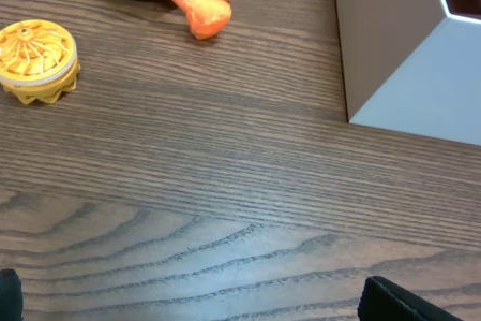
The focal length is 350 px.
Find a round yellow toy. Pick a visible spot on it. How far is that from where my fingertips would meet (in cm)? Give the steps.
Where the fingertips would meet: at (190, 287), depth: about 9.5 cm
Round yellow toy: at (33, 61), depth: about 20.2 cm
Forward = object depth - fingertip depth = 20.2 - 9.5 = 10.7 cm
Right of the fingertips: about -9.2 cm
Down from the fingertips: about -9.3 cm
Total distance = sqrt(forward^2 + right^2 + down^2) = sqrt(10.7^2 + (-9.2)^2 + (-9.3)^2) = 16.9 cm
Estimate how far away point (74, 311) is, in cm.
17.0
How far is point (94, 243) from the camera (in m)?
0.185
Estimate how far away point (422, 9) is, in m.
0.179
